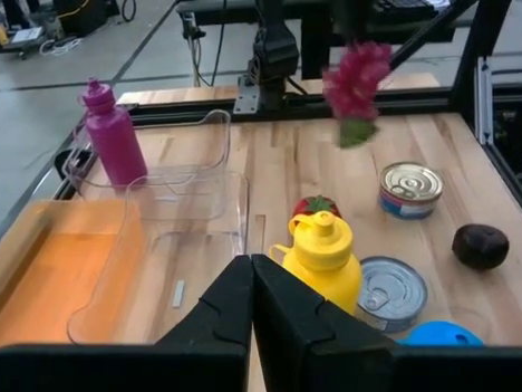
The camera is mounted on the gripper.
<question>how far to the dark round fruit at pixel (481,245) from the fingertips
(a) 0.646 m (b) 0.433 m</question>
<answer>b</answer>
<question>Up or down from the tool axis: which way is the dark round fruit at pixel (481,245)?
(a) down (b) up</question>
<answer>a</answer>
